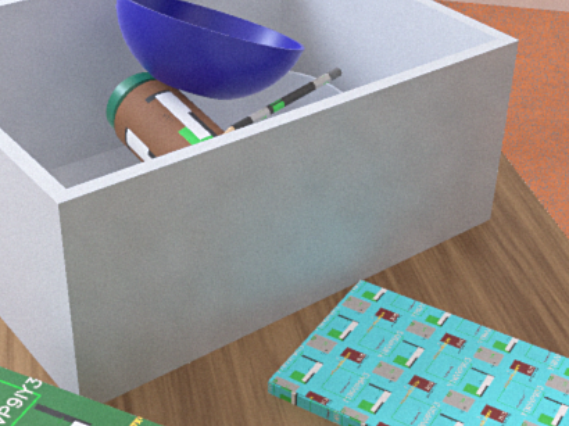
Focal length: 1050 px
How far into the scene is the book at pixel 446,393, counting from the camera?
72.1 centimetres
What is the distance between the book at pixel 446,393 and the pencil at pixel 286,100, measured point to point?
26.3 centimetres
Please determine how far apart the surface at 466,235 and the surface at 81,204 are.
38.7 centimetres
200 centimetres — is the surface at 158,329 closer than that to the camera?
yes
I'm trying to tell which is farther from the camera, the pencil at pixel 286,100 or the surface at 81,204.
the pencil at pixel 286,100
